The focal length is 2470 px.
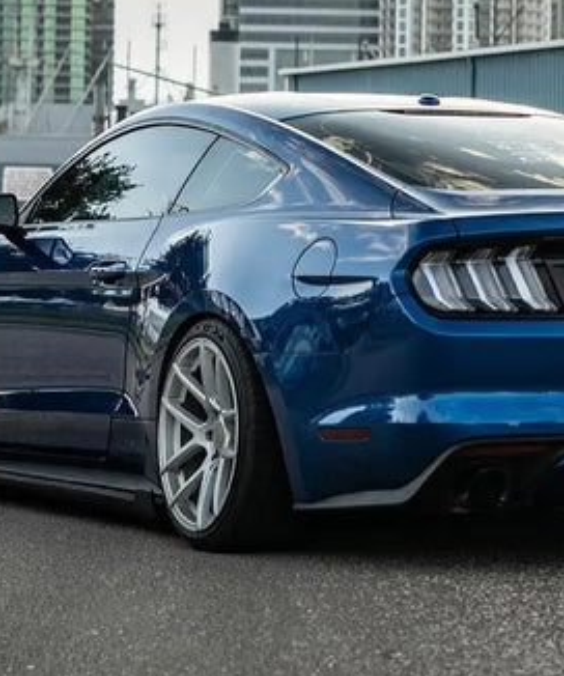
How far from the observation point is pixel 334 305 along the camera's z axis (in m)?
6.80

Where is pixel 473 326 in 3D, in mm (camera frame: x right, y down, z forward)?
(516, -30, 6631)

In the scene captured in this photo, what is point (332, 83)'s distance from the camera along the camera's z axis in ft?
253

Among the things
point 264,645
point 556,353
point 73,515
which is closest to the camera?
point 264,645

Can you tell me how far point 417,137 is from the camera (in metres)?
7.58

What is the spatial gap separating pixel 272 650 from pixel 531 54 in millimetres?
62620

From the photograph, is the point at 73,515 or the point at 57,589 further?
the point at 73,515

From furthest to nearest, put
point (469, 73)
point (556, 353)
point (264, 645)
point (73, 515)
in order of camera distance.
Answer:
point (469, 73) > point (73, 515) > point (556, 353) > point (264, 645)

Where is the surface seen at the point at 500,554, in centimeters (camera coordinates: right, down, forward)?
(63, 63, 715)

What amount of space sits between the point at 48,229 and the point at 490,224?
2.27 meters

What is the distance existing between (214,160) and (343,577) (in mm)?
1734

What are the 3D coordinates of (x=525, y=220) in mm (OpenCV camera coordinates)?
(667, -321, 6741)

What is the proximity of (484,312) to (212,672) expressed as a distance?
174 cm

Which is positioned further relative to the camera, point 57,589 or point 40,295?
point 40,295

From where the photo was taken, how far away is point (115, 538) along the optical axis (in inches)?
302

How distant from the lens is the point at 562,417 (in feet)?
21.6

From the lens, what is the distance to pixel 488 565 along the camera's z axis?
6.93m

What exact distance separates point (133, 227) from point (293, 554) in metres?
1.39

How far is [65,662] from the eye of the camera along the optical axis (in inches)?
215

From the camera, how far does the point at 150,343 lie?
759 centimetres

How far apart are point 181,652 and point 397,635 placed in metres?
0.52

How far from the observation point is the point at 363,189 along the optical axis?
7.11 metres

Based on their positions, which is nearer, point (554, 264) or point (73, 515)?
point (554, 264)
